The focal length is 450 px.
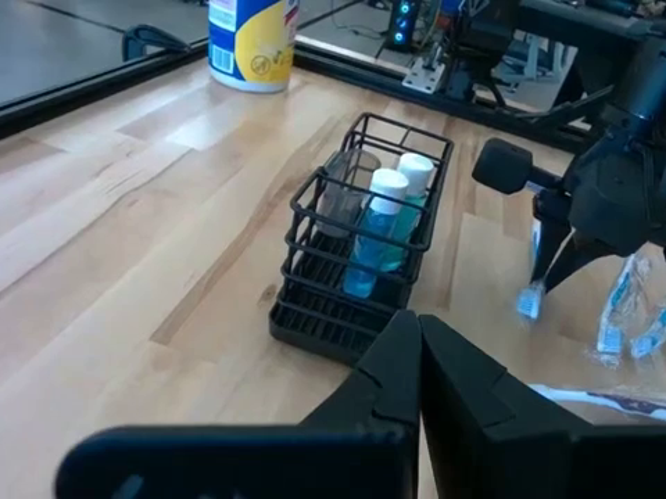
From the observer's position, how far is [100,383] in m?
0.28

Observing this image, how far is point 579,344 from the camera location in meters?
0.36

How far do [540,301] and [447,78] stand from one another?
47.1 cm

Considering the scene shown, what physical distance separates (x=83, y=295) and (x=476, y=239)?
1.145 ft

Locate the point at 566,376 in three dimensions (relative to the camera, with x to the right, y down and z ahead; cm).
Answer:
(18.2, 9.9, 33.2)

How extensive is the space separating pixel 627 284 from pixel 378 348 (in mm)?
453

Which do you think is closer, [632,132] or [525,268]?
[632,132]

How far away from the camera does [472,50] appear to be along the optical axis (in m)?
0.66

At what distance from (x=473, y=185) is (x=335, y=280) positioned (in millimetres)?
310

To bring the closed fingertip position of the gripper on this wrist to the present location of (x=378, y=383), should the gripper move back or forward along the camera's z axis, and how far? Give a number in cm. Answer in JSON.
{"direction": "back", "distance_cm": 3.8}

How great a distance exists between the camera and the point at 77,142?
46.4 centimetres

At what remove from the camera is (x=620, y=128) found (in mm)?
279

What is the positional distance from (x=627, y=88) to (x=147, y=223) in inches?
14.60

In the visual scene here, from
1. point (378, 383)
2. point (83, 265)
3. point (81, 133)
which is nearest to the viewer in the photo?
point (378, 383)

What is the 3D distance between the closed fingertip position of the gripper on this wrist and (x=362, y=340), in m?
0.20

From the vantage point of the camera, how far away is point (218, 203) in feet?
1.40

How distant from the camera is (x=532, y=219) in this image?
1.677 feet

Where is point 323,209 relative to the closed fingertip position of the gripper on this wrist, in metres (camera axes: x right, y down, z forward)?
(-0.026, -0.047, 0.199)

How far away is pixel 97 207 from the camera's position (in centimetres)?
39.4

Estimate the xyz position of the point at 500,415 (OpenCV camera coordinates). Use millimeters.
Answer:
(23, 23, 59)

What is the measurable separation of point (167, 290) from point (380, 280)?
15.3 cm

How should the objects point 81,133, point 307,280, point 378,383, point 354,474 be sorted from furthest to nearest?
point 81,133, point 307,280, point 378,383, point 354,474

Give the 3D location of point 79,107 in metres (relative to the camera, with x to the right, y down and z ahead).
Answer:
(-0.274, -0.155, 0.517)

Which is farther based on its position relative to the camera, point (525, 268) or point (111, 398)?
point (525, 268)

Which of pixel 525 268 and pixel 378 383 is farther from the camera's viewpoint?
pixel 525 268

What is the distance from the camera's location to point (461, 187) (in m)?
0.54

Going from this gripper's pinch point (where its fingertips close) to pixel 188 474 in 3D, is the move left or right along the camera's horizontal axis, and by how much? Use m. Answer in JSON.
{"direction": "left", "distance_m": 0.032}
